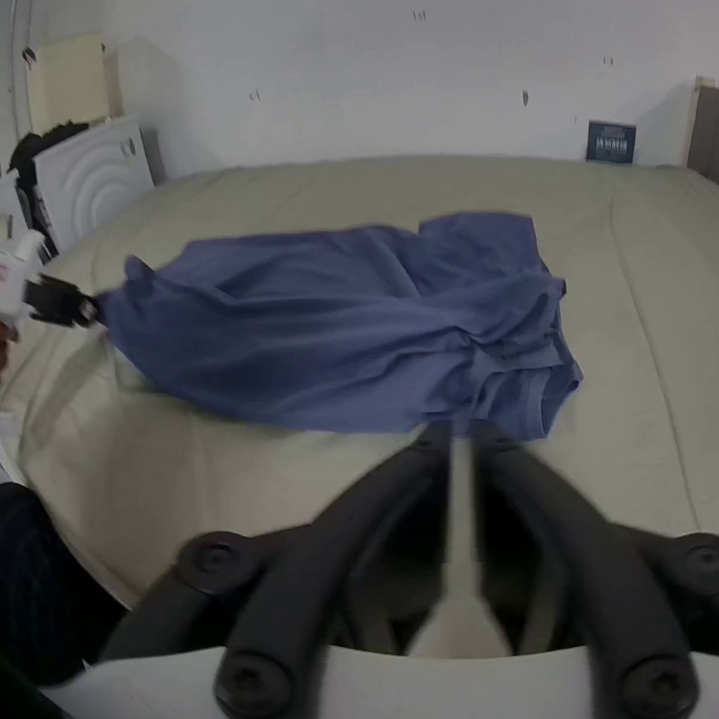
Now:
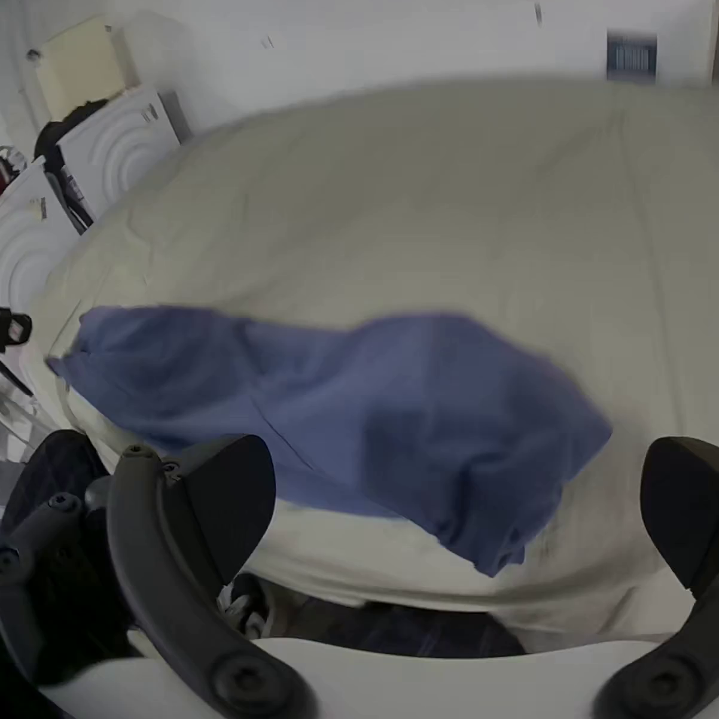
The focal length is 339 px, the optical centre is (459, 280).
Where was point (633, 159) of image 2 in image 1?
[625, 256]
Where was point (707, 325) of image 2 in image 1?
[711, 427]
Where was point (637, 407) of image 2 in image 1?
[655, 515]
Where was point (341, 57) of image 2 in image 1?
[327, 122]
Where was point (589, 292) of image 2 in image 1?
[600, 404]
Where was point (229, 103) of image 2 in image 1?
[209, 152]
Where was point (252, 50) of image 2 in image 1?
[238, 101]
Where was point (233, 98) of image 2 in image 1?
[213, 148]
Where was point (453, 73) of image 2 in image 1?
[435, 151]
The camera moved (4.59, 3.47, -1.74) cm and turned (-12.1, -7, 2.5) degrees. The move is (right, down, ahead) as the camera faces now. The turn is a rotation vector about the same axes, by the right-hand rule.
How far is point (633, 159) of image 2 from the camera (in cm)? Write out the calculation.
In image 1: (625, 256)
Lens distortion: too large to triangulate
Depth ≈ 43.0 cm
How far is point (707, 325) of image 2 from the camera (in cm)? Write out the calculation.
In image 1: (711, 427)
Lens distortion: too large to triangulate
Depth ≈ 24.5 cm
